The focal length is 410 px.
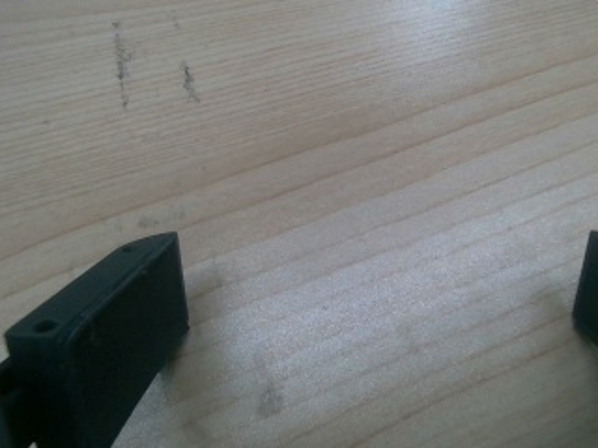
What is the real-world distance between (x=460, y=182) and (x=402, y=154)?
0.061ft

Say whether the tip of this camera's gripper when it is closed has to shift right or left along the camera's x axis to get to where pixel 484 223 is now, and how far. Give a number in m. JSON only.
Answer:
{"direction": "right", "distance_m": 0.031}

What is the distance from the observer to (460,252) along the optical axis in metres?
0.10

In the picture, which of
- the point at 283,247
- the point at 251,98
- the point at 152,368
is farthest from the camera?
the point at 251,98

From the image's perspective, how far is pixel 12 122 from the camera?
134 millimetres

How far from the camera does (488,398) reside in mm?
88

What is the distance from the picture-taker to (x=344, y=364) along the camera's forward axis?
9.4 centimetres

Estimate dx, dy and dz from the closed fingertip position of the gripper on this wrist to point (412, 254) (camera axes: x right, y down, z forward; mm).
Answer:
(10, 1, -8)

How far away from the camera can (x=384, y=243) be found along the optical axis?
0.11 metres

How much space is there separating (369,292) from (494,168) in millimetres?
52

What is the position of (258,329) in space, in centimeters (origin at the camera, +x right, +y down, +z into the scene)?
(-1.0, 2.6, 10.0)

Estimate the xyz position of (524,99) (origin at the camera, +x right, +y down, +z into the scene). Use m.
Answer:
(0.071, -0.039, 0.122)

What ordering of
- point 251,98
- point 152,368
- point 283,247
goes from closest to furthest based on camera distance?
point 152,368, point 283,247, point 251,98

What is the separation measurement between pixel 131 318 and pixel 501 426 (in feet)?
0.26

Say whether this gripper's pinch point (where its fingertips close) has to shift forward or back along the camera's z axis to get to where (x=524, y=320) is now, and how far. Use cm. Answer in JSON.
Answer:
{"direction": "back", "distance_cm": 1.8}

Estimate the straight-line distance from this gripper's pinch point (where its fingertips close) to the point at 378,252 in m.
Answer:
0.007

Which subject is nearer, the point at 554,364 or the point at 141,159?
the point at 554,364

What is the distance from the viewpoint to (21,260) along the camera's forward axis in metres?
0.11

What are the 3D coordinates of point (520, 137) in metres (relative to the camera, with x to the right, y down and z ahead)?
(0.067, -0.026, 0.116)

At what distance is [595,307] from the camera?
7.6cm

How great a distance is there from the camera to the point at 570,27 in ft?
0.44

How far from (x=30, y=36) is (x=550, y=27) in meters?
0.18

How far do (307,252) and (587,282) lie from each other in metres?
0.06

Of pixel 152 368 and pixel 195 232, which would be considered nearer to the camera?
pixel 152 368

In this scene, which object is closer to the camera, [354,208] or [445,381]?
[445,381]

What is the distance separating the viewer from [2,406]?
5.4 cm

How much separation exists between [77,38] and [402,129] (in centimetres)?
11.9
